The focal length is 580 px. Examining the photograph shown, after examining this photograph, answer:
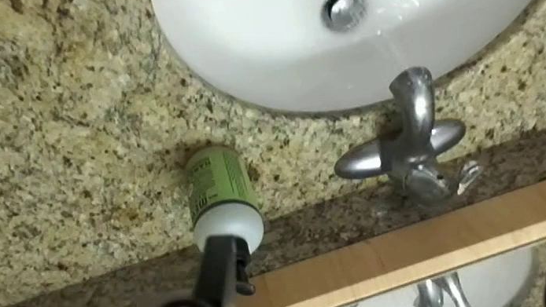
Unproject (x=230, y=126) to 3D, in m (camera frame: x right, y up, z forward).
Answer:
(-0.044, 0.028, 0.612)

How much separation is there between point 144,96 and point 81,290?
268 mm

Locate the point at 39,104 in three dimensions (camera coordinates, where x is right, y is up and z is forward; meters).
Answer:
(-0.219, 0.045, 0.552)

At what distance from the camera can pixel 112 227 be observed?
657mm

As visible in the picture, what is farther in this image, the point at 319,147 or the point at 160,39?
the point at 319,147

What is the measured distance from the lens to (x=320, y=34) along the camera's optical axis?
59.7 cm

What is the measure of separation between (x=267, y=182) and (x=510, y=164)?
300 mm

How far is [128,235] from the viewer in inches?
26.38

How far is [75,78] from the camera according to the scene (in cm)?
54.4

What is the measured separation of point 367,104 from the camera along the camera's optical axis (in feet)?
2.106

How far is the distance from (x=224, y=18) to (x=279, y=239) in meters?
0.264

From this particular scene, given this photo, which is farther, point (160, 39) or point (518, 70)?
point (518, 70)

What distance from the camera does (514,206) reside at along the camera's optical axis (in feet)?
2.138

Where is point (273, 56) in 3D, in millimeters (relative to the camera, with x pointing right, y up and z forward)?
(1, 99, 596)

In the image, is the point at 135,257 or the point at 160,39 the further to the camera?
the point at 135,257

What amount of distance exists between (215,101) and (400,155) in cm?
21.2

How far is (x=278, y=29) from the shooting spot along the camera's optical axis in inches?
22.79

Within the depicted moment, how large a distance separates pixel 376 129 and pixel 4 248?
437 mm

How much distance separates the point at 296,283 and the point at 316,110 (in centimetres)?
19.1

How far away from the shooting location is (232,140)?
62.3 centimetres

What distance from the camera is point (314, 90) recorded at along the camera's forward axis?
2.049 ft
